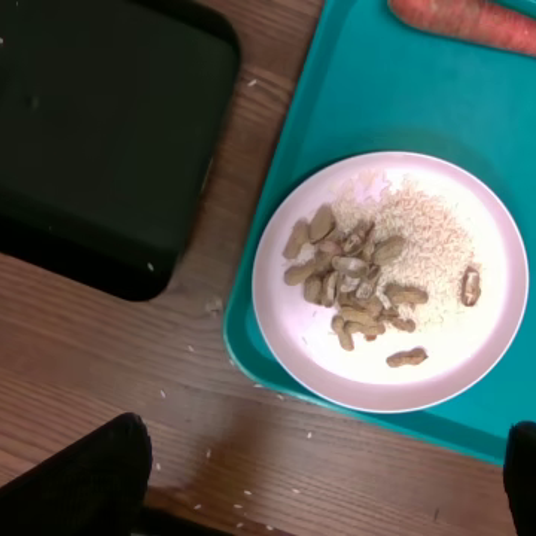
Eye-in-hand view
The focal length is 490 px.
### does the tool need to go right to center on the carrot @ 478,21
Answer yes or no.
Yes

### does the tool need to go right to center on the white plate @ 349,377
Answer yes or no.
Yes

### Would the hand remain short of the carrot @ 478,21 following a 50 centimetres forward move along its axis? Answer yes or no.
No

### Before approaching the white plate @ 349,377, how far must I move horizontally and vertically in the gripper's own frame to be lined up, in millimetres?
The alignment correction needed for the white plate @ 349,377 in the tool frame is 15 millimetres right and 161 millimetres down.

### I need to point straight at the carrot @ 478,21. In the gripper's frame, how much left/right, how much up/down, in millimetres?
To center the carrot @ 478,21 on the tool axis, the gripper moves 87 millimetres right and 79 millimetres up.

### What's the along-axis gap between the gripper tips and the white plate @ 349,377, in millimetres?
The forward offset of the white plate @ 349,377 from the gripper's fingertips along the approach axis is 220 millimetres.

